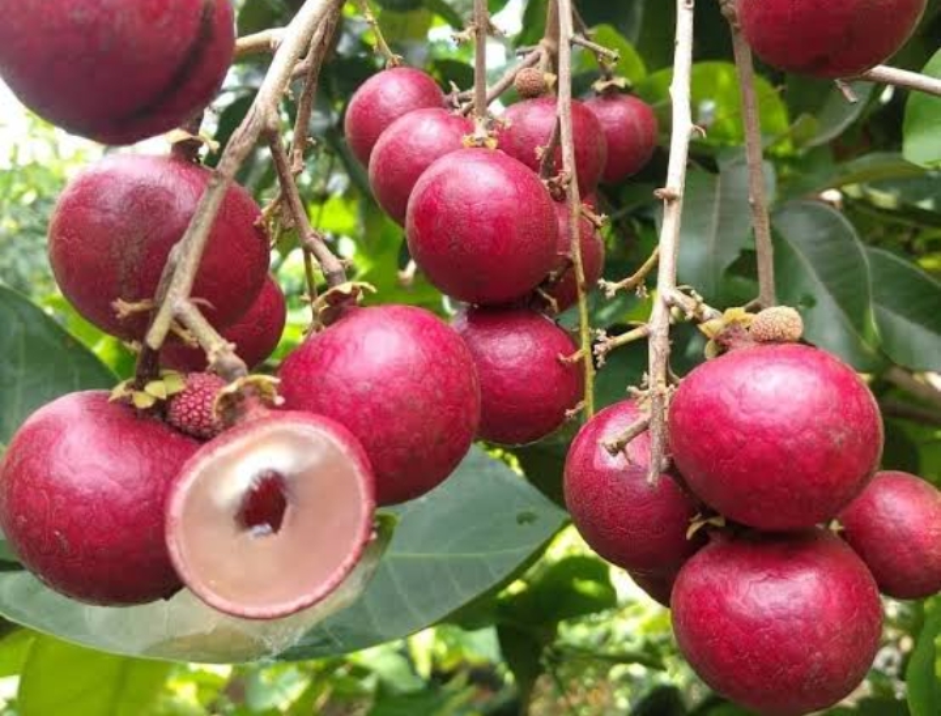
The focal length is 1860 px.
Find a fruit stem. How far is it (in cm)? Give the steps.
Location: (301, 211)
Opposite edges: (271, 113), (335, 286)
Size in the image = sqrt((335 - 271)^2 + (286 - 113)^2) = 184 px
Actual size ≈ 2.5 cm
Distance = focal length * actual size / size in the image = 1860 * 2.5 / 184 = 25.3 cm
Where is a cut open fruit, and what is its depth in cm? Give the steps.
Location: (271, 514)
Opposite edges: (190, 587), (357, 443)
Size in the image = sqrt((357 - 190)^2 + (587 - 443)^2) = 221 px
Actual size ≈ 2.5 cm
Distance = focal length * actual size / size in the image = 1860 * 2.5 / 221 = 21.0 cm
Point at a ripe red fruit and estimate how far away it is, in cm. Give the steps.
Location: (143, 235)
Opposite edges: (51, 230), (268, 254)
Size in the image = sqrt((268 - 51)^2 + (254 - 230)^2) = 218 px
Actual size ≈ 2.9 cm
Distance = focal length * actual size / size in the image = 1860 * 2.9 / 218 = 24.7 cm
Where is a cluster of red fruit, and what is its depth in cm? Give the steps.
Location: (497, 225)
Opposite edges: (429, 76), (554, 429)
Size in the image = sqrt((554 - 429)^2 + (429 - 76)^2) = 374 px
Actual size ≈ 6.0 cm
Distance = focal length * actual size / size in the image = 1860 * 6.0 / 374 = 29.8 cm
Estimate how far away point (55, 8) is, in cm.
21.4
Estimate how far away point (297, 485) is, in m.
0.215
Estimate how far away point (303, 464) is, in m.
0.215
